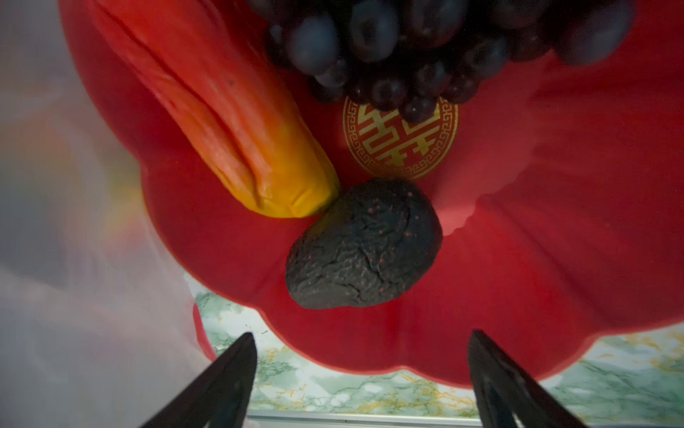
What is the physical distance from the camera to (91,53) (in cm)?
9.3

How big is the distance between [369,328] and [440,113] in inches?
4.58

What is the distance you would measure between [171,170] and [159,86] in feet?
0.149

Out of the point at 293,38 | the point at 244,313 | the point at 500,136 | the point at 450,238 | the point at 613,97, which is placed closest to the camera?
the point at 293,38

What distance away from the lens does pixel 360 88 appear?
0.098m

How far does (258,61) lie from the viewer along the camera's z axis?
0.085 m

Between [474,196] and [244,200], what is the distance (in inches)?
4.68

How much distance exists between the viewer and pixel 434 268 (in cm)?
14.1

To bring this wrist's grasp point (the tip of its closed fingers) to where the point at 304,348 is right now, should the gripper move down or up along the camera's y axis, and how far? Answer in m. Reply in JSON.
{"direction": "down", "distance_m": 0.023}

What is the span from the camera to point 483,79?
0.087 m

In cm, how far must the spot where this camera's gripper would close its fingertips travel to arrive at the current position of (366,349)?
4.7

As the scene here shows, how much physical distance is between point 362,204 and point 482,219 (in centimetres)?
7.6

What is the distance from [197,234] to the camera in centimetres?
12.5

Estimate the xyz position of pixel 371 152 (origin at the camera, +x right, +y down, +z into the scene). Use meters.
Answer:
(0.009, -0.030, 0.134)

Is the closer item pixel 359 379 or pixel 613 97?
pixel 613 97

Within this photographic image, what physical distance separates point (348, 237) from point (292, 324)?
6.9 centimetres

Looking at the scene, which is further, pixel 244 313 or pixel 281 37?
pixel 244 313

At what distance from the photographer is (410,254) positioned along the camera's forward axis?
0.098 metres

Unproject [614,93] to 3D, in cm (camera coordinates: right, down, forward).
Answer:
(10.1, -4.3, 9.3)

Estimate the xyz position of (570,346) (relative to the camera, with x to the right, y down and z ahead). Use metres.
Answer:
(0.094, 0.056, 0.105)

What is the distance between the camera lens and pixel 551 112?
11.0 centimetres

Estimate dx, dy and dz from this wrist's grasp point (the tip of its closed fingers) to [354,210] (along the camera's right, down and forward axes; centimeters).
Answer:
(-0.1, -5.0, 0.9)

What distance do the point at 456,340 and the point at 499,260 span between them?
45mm

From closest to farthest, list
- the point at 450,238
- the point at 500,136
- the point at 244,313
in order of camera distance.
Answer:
1. the point at 500,136
2. the point at 450,238
3. the point at 244,313

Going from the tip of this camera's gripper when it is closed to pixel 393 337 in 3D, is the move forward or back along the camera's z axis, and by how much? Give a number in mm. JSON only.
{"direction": "forward", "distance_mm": 40}

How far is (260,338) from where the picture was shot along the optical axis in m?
0.226
